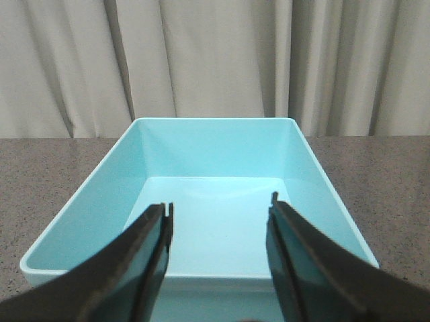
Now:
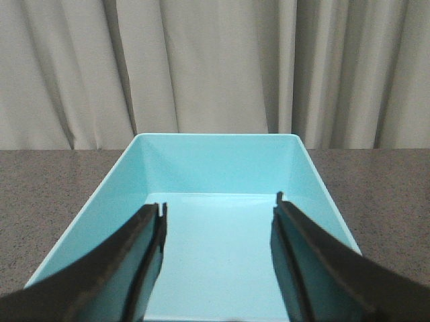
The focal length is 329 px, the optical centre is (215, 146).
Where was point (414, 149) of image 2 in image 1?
[408, 136]
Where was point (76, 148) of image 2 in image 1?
[75, 136]
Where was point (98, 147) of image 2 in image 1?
[97, 135]
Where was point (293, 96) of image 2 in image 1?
[290, 84]
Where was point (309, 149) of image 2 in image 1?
[306, 137]
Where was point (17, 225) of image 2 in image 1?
[18, 207]
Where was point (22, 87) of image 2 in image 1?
[21, 75]
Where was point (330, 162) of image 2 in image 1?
[326, 148]
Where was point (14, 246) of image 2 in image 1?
[15, 226]
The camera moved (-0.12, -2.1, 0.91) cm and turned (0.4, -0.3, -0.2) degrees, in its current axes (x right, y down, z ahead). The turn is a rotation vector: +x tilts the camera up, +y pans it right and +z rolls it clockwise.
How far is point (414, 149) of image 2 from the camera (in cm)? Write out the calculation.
Match in image 1: (408, 136)
Lens distortion: small
Without the rotation = (408, 136) rotated by (-0.4, 0.3, 0.2) degrees = (410, 139)
Parallax in y = 139 − 149 = -10 px
Pixels from centre = 139 − 146 = -7 px
Depth = (focal length × move down − pixels from centre × move ahead) ÷ parallax = (329 × (-2.1) − (-7) × 0.91) ÷ (-10) = (-690.9 − (-6.37)) ÷ (-10) = -684.53 ÷ (-10) = 68.5 cm
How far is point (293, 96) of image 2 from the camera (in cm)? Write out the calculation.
Match in image 1: (290, 84)
Lens distortion: small
Without the rotation = (290, 84) rotated by (-0.4, 0.3, 0.2) degrees = (292, 87)
Parallax in y = 87 − 96 = -9 px, too small to triangulate
Estimated depth ≈ 67.7 cm
